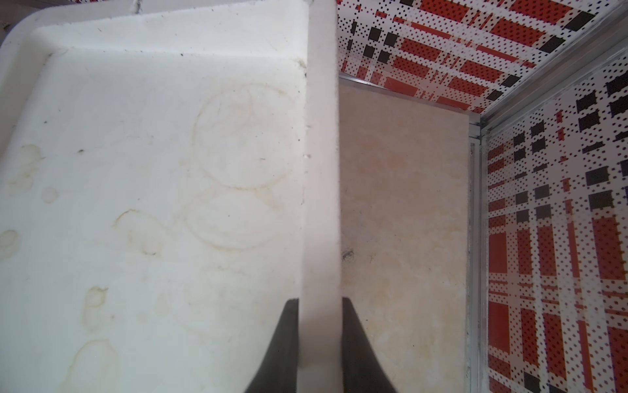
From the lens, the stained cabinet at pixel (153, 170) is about 12.0 cm away.
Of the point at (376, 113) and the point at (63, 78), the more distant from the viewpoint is the point at (376, 113).
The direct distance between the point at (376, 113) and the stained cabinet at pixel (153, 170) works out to 41.2 cm.
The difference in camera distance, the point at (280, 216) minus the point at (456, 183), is -30.7 cm.
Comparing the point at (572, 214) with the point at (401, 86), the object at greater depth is the point at (401, 86).
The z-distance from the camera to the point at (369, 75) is 47.1 cm.
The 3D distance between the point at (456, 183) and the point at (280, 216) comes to 42.1 cm.
